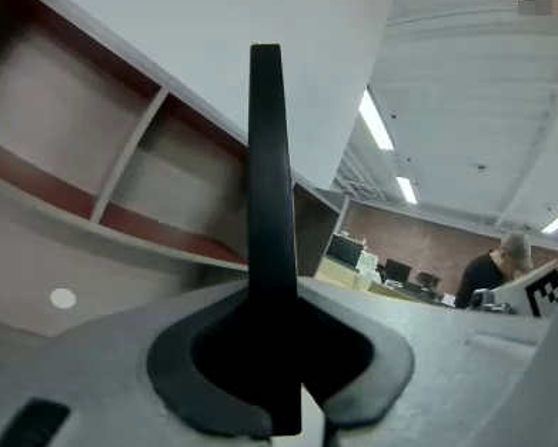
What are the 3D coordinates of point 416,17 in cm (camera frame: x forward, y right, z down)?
(102.4, 111.0, -152.3)

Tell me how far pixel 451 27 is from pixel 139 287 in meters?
2.348

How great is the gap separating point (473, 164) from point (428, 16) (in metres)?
2.413

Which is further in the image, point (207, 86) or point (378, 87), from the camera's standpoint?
point (378, 87)

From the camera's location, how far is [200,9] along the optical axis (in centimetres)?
29.3

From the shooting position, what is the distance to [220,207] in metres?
0.511

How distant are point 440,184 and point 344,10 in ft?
13.486

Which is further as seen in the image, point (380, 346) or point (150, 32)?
point (150, 32)

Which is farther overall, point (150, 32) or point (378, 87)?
point (378, 87)

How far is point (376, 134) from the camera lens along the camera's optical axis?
216.0cm

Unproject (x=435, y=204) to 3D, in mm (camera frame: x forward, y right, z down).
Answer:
(4575, 3777, -295)

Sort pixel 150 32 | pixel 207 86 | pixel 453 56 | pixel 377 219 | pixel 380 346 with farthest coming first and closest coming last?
pixel 377 219 > pixel 453 56 > pixel 207 86 > pixel 150 32 > pixel 380 346

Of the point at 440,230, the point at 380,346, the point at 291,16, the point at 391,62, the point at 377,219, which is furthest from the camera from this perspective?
the point at 377,219

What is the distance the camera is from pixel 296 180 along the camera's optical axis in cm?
46.7

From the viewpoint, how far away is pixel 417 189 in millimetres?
4195

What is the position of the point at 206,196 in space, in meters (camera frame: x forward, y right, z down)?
(0.475, -0.167, -0.059)

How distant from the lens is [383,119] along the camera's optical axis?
188.0 centimetres

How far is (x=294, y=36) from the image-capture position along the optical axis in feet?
1.548

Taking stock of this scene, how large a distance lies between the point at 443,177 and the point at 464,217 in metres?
1.973

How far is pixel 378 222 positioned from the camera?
5873 mm

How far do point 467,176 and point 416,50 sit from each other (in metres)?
2.528

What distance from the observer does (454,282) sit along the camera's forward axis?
4.378 meters

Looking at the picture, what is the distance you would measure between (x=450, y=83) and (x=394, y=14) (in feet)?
2.958
